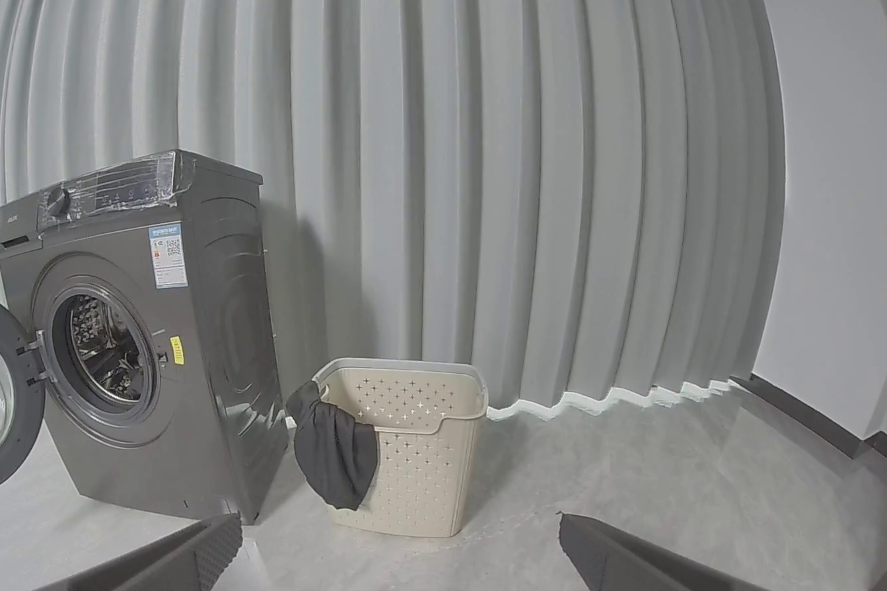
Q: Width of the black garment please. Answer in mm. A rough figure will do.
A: About 199 millimetres.
